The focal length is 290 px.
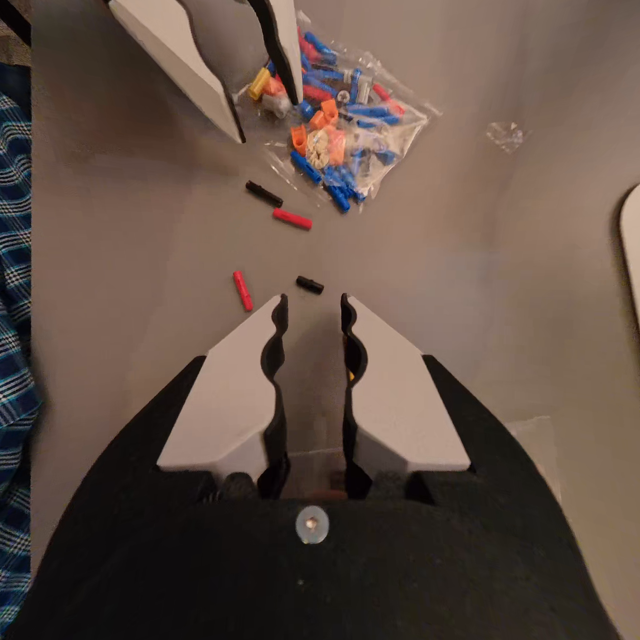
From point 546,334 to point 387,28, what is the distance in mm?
207

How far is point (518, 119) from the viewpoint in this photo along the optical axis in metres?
0.175

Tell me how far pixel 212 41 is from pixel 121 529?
10.09 inches

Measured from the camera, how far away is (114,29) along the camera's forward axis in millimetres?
190

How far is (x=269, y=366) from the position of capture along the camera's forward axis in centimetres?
9.4

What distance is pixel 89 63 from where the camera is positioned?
0.188 meters

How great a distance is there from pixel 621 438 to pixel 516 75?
0.705 ft

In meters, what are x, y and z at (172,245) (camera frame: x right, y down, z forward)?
(-0.090, -0.045, 0.175)

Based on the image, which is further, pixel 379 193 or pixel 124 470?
pixel 379 193

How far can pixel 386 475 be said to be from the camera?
2.34 inches

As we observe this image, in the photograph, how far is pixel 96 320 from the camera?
17.2 centimetres

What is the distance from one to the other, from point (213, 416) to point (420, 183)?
0.556ft

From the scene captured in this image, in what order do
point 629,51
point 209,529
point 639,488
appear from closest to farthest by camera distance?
1. point 209,529
2. point 639,488
3. point 629,51

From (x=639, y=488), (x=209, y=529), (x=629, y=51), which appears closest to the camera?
(x=209, y=529)

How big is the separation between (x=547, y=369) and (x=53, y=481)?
0.289 m

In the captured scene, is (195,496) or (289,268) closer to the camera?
(195,496)

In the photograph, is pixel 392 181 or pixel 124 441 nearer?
pixel 124 441

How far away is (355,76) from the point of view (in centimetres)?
17.6

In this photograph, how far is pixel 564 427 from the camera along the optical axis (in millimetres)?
158

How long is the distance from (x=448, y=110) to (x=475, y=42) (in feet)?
0.152

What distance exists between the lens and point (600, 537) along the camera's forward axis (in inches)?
5.96

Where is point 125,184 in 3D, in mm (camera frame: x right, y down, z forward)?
(-121, -84, 180)

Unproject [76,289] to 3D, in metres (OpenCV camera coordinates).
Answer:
(-0.149, -0.018, 0.175)
